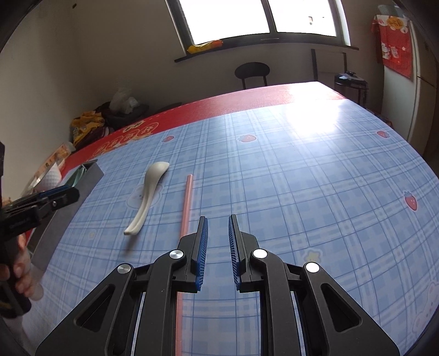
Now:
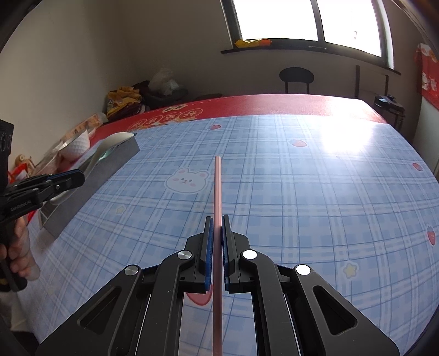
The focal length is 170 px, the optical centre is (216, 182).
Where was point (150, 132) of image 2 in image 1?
[112, 154]
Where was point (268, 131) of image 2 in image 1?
[218, 133]
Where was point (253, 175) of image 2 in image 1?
[202, 180]
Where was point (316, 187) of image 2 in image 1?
[266, 179]
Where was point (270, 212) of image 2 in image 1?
[220, 213]
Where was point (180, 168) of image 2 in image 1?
[138, 186]
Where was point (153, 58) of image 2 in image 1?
[111, 79]
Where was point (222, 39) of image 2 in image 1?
[174, 47]
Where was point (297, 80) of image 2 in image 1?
[253, 75]
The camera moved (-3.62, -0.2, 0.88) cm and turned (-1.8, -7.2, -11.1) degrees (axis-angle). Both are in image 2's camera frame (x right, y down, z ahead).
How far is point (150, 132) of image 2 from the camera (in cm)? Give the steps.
Match in image 1: (112, 154)
Lens distortion: too large to triangulate
Estimated depth ≈ 42.5 cm
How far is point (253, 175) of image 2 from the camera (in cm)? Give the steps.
Match in image 1: (202, 180)
Lens distortion: small
With the camera's turn undone = (202, 180) rotated by (1.8, 7.2, 11.1) degrees = (224, 174)
Disparity in x = 224 − 253 = -29 px
Pixels from centre = 224 − 216 = 8 px
Depth = (focal length × move right − pixels from centre × move ahead) / disparity = (170 × (-3.62) − 8 × 0.88) / (-29) = (-615.4 − 7.04) / (-29) = -622.44 / (-29) = 21.5 cm
